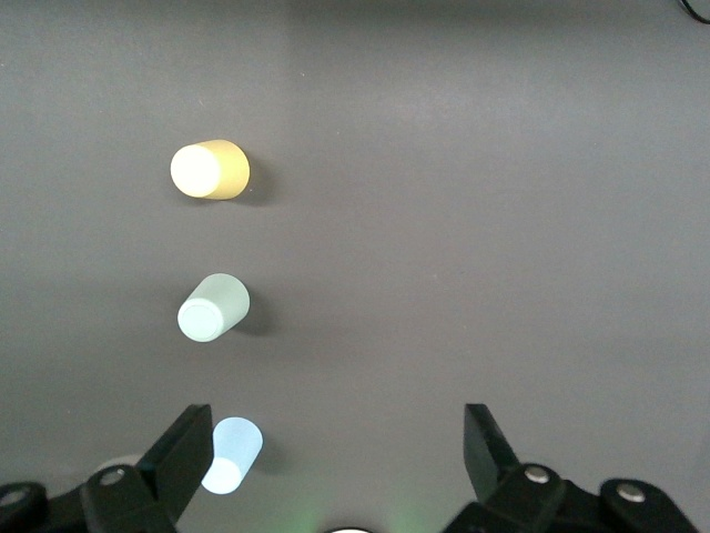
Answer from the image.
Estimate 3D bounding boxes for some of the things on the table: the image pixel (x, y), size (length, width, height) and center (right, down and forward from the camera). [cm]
- yellow cylinder: [211, 169], [6.7, 6.6, 8.4], [-16.5, -11.7, 51.2] cm

